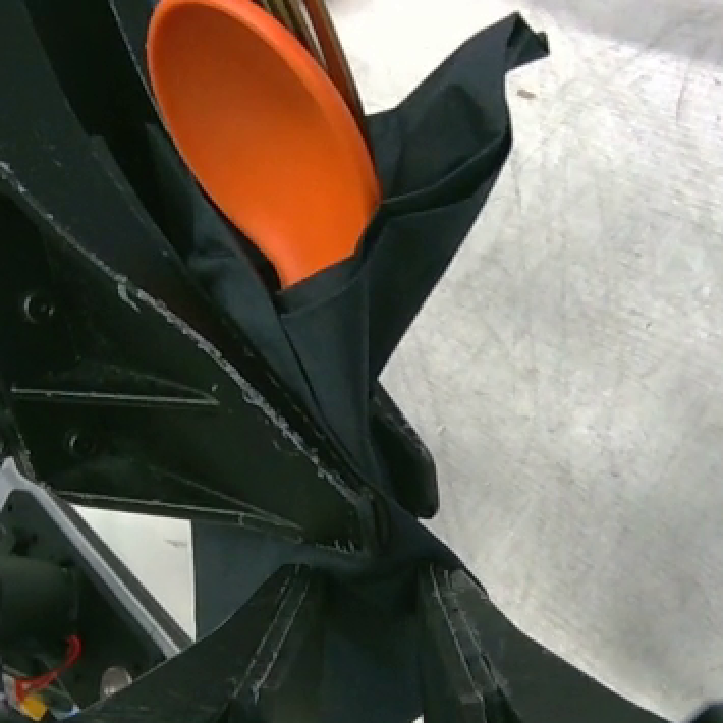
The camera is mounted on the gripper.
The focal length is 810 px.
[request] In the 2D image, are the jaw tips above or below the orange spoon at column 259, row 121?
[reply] The jaw tips appear below the orange spoon at column 259, row 121 in the 2D image.
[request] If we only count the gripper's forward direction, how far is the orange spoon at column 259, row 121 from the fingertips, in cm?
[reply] In the gripper's forward direction, the gap from the tips to the orange spoon at column 259, row 121 measures 2.0 centimeters.
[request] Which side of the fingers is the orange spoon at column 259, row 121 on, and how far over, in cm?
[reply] For the fingers to line up with the orange spoon at column 259, row 121, the hand should shift 1.2 centimeters to the left.
